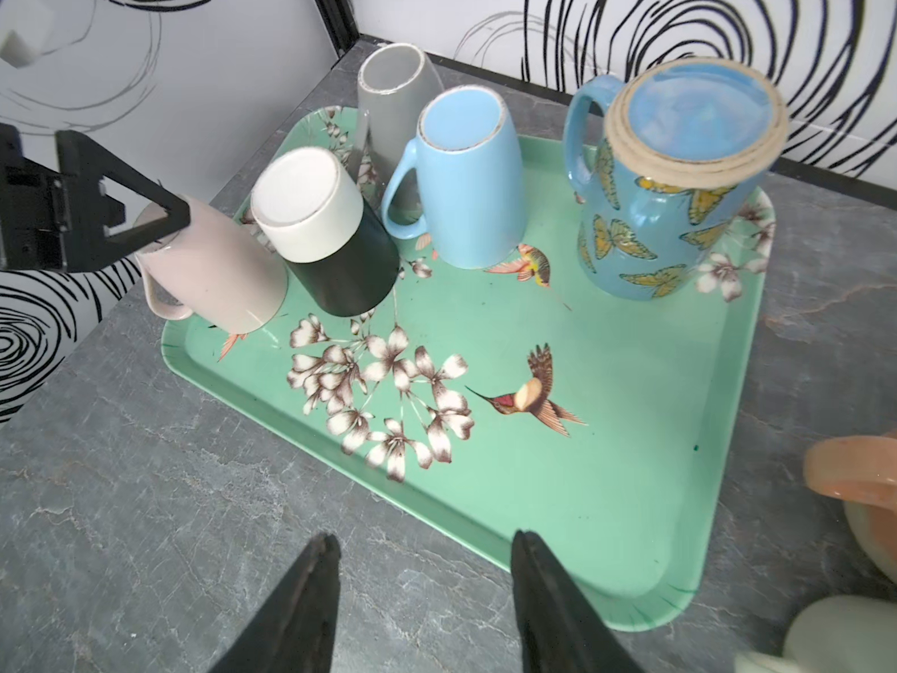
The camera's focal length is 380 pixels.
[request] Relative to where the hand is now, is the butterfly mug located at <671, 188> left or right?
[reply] right
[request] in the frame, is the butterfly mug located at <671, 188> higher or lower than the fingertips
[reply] higher
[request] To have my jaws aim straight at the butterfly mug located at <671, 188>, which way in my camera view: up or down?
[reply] up
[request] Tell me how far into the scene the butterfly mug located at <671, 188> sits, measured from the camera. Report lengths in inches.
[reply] 7.5 inches
